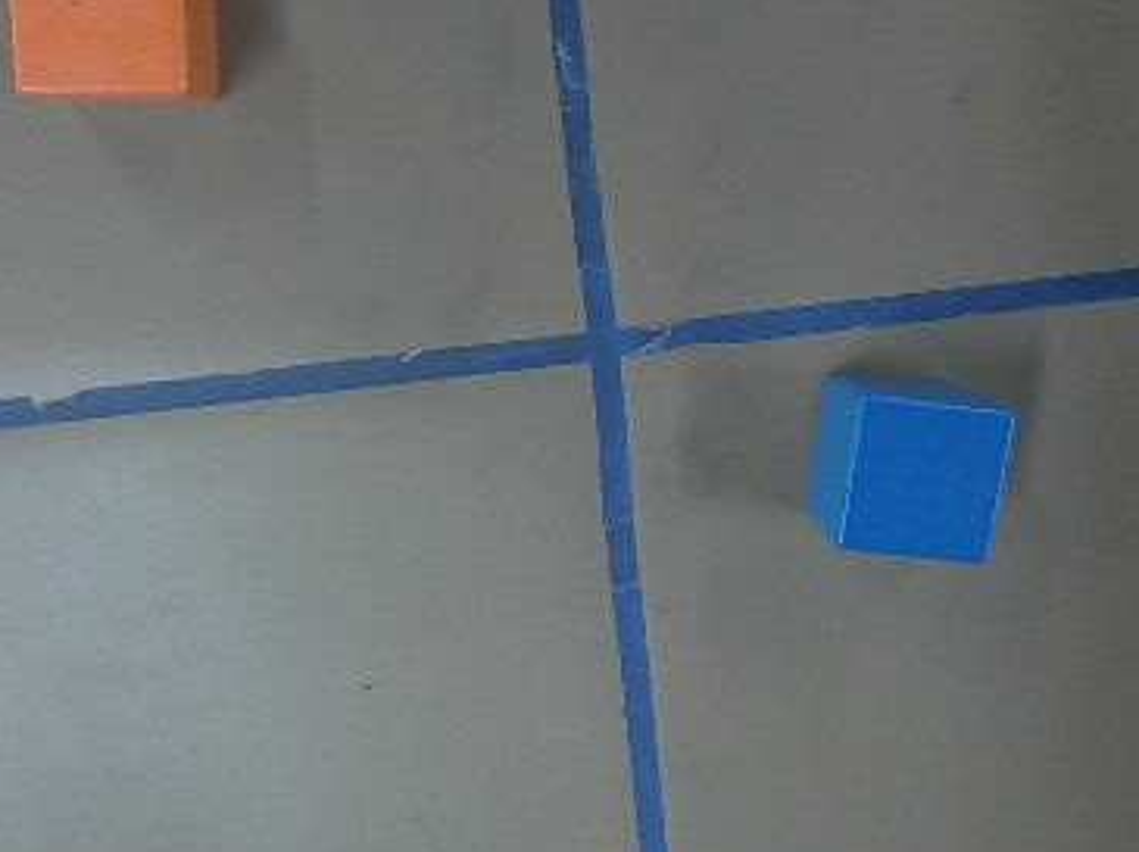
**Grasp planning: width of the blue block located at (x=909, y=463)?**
61 mm, roughly.

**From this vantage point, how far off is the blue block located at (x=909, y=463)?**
The camera is 449 mm from the blue block located at (x=909, y=463).

